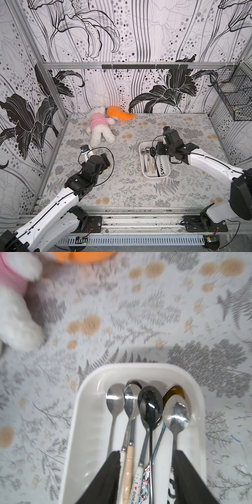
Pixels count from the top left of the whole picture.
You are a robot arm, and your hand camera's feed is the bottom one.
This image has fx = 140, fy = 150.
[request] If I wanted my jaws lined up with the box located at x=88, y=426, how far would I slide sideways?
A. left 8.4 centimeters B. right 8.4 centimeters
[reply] A. left 8.4 centimeters
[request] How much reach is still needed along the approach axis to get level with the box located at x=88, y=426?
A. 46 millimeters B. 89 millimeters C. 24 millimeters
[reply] B. 89 millimeters
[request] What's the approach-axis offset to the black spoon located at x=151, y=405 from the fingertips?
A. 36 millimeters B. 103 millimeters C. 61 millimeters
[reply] B. 103 millimeters
